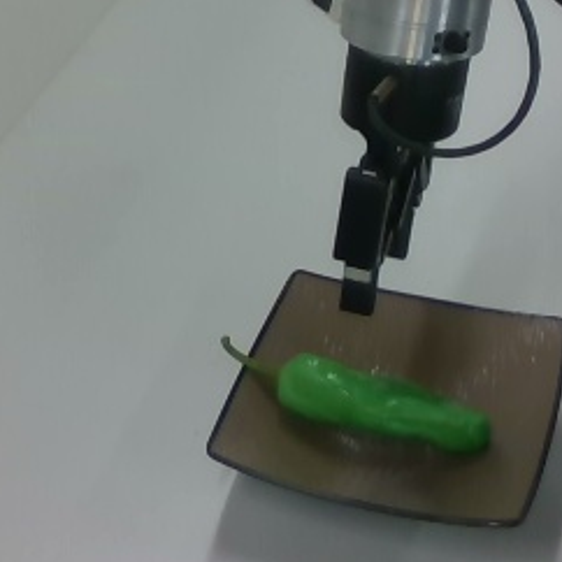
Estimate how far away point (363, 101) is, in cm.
85.8
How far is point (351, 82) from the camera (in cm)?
86.6
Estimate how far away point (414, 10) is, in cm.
81.4
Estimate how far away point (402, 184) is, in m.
0.88
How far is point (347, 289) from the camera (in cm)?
88.6
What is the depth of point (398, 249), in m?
0.97
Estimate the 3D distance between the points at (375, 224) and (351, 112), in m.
0.07
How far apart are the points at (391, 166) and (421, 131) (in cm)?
2.8
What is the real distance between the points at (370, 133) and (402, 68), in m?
0.05
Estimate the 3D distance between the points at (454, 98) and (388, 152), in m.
0.05
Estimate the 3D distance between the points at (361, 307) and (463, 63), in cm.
16.3
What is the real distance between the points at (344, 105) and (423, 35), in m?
0.08
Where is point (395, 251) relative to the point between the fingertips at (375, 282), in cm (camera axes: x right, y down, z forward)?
1.9, -1.9, 3.4
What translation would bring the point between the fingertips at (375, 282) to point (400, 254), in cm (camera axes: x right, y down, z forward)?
2.2, -1.8, 3.4
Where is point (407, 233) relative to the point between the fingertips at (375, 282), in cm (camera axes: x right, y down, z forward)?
2.6, -3.2, 2.5
